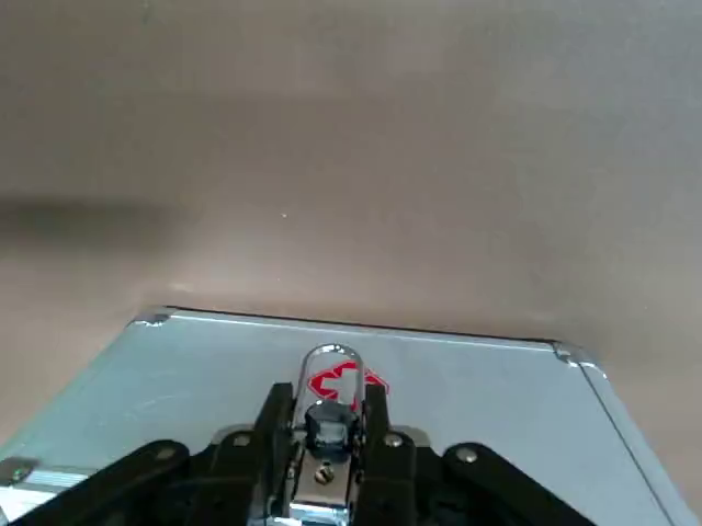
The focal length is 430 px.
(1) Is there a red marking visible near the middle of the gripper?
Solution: Yes, there is.
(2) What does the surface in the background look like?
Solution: A plain, brownish-beige surface
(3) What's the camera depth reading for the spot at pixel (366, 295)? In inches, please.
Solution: 9.0 inches
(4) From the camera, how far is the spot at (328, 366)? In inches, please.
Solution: 7.4 inches
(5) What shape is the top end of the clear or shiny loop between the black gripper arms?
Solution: It is rounded, like an arch.
